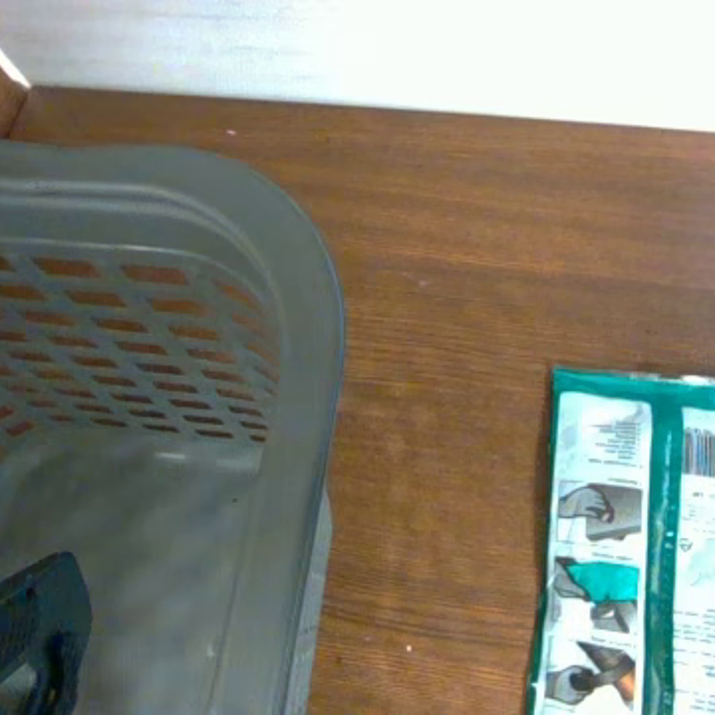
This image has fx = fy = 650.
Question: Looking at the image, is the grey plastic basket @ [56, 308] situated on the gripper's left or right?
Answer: left

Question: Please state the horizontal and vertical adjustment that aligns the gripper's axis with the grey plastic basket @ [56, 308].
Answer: left: 0.146 meters and down: 0.026 meters

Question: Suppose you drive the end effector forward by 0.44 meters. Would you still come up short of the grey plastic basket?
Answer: no

